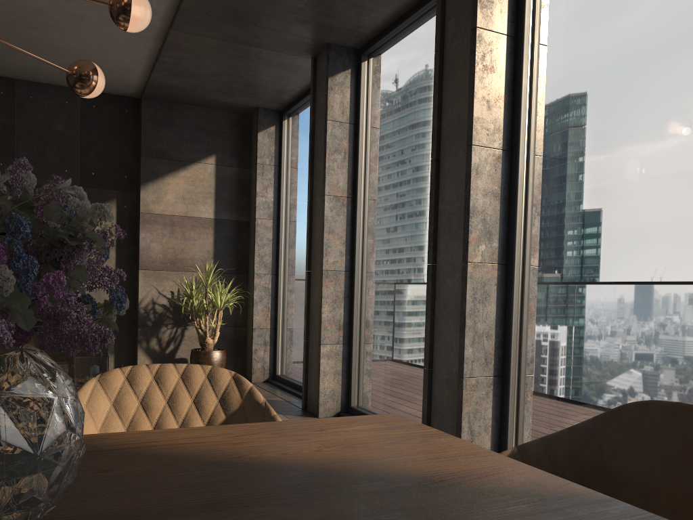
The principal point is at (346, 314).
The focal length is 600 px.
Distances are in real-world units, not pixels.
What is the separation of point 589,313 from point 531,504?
2202 millimetres

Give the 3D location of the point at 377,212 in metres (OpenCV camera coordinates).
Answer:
(0.24, -0.79, 4.62)

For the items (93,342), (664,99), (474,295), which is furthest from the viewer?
(474,295)

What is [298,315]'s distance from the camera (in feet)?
20.2

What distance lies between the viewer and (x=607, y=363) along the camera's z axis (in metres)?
2.66

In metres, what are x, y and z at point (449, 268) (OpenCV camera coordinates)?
(0.57, -0.26, 3.29)

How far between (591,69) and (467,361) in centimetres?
151

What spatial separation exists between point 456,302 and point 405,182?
1.36 metres

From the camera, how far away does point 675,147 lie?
2.37m

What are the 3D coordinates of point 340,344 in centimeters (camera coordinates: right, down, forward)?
(-5, 24, 493)

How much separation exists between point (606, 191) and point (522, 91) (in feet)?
2.62

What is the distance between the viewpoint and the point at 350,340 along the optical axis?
494 cm

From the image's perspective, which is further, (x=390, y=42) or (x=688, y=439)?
(x=390, y=42)

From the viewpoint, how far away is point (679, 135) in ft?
7.73

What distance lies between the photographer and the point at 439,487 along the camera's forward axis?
0.81 meters

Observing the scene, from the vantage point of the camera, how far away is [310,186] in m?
5.10

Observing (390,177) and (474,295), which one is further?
(390,177)

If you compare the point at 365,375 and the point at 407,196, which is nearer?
the point at 407,196

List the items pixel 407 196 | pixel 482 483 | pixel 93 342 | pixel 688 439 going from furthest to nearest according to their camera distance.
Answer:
pixel 407 196, pixel 688 439, pixel 482 483, pixel 93 342

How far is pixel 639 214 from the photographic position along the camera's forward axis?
99.0 inches

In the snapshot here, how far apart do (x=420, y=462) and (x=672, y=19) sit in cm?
236

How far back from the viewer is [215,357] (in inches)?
244

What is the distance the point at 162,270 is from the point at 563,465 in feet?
19.0
